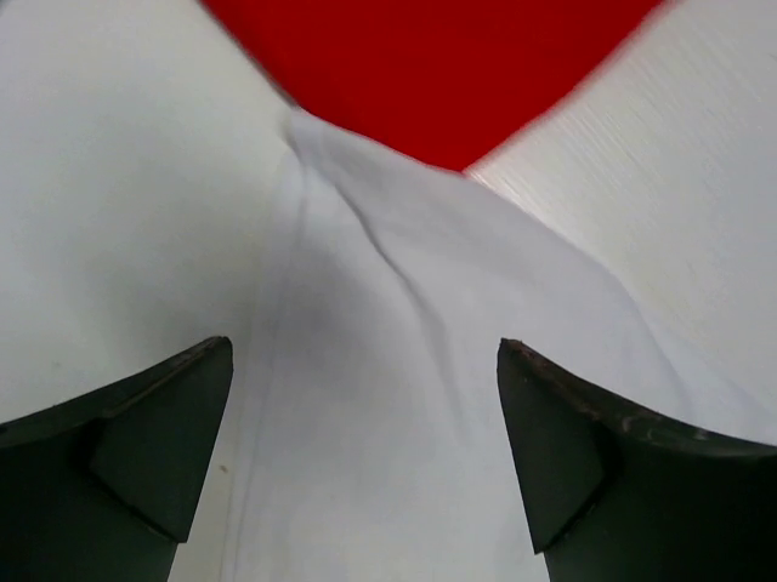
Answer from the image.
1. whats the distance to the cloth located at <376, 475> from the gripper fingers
7.2 inches
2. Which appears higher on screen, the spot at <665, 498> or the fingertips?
the fingertips
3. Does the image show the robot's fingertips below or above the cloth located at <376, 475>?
above
